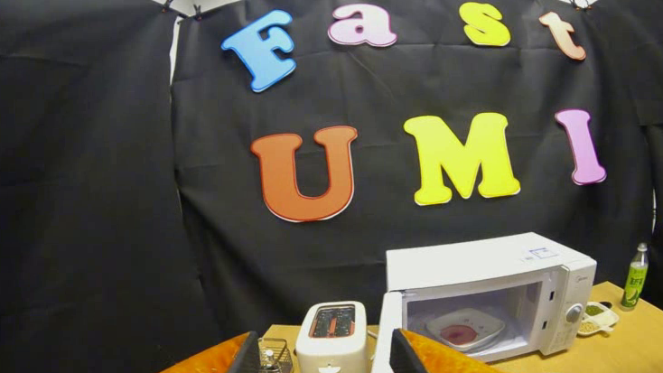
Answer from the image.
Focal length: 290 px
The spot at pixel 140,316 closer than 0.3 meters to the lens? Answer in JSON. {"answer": false}
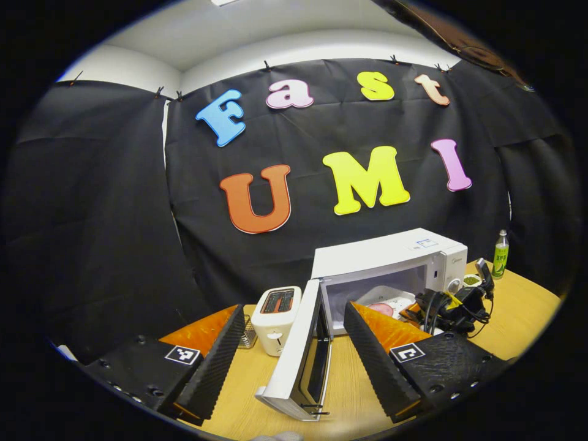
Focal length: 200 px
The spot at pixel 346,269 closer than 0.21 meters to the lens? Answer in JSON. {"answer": false}
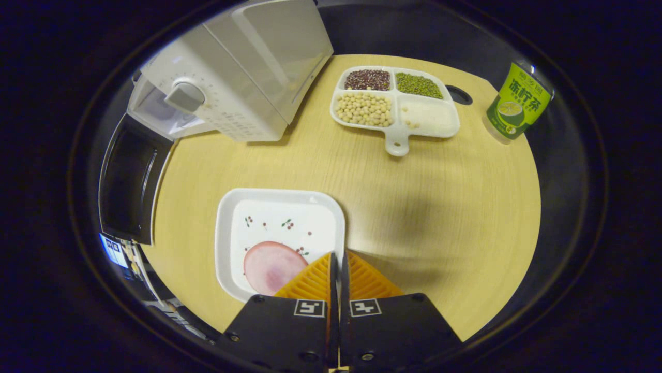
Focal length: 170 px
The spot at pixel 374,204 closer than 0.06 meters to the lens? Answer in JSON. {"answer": false}
